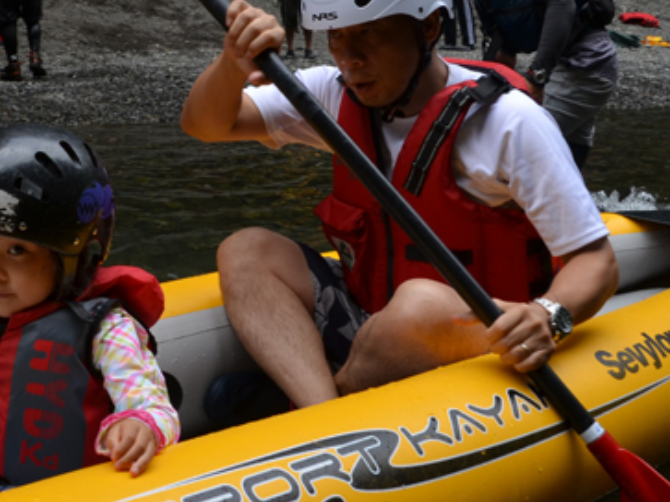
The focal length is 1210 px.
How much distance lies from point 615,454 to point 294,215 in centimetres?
327

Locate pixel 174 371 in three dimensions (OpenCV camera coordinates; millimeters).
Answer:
(-374, 282, 2809)

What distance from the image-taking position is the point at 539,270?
282 centimetres

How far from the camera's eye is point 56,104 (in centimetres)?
878

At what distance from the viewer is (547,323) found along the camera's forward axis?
8.43ft

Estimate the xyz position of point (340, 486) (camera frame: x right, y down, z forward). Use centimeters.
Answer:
(1, 42, 218)

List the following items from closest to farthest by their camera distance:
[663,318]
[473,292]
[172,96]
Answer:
[473,292]
[663,318]
[172,96]

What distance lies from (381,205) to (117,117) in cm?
617

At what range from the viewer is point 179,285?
10.1ft

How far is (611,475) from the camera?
2680 millimetres

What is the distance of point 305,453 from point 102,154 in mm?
5260

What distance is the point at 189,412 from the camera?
9.40 feet

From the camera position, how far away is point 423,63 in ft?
8.74

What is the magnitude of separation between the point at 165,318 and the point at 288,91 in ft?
2.35

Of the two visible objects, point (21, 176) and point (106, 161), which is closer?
point (21, 176)

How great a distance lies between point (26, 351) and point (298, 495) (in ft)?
1.79

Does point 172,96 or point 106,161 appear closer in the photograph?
point 106,161

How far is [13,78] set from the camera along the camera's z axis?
31.8ft

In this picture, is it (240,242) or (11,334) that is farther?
(240,242)

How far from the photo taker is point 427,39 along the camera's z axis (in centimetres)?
264

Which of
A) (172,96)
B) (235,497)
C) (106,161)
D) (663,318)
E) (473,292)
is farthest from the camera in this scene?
(172,96)

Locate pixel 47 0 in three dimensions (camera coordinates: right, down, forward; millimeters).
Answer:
(-3005, -2623, 12347)

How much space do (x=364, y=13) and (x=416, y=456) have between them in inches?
35.0
